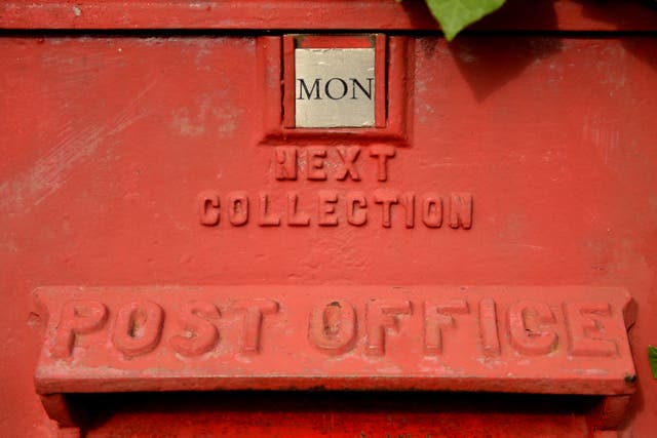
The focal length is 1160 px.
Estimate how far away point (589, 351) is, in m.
0.478
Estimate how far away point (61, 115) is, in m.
0.508
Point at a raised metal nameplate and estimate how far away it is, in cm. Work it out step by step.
Location: (335, 339)
Edges: (47, 339), (626, 339)
Apparent size = 626 - 47 = 579 px
True size ≈ 24.0 cm
Depth = focal length * true size / apparent size = 1160 * 24.0 / 579 = 48.1 cm
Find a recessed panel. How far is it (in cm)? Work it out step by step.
Location: (335, 87)
Edges: (295, 83), (374, 90)
Apparent size = sqrt((374 - 295)^2 + (90 - 83)^2) = 79 px
True size ≈ 3.4 cm
Depth = focal length * true size / apparent size = 1160 * 3.4 / 79 = 49.9 cm
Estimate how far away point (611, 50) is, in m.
0.508
